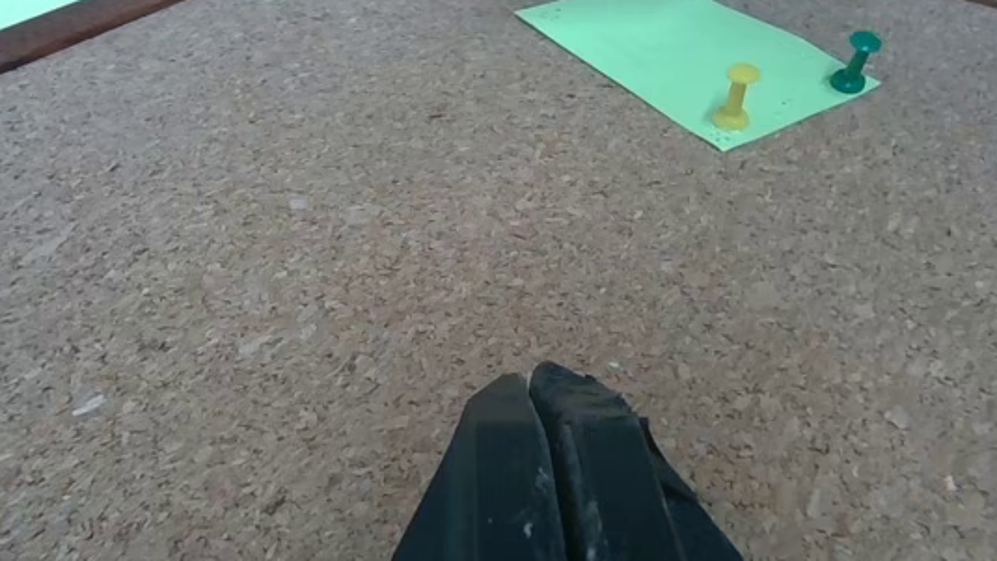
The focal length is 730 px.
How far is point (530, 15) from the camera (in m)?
0.19
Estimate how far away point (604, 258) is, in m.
0.13
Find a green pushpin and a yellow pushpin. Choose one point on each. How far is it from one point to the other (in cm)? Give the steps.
Green pushpin: pixel (856, 64), depth ≈ 16.2 cm
Yellow pushpin: pixel (735, 92), depth ≈ 15.1 cm
Difference in the image plane ≈ 3.3 cm
Depth difference = 16.2 - 15.1 = 1.1 cm
Total distance = sqrt(difference in the image plane^2 + depth difference^2) = sqrt(3.3^2 + 1.1^2) = 3.5 cm
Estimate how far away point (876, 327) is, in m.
0.12
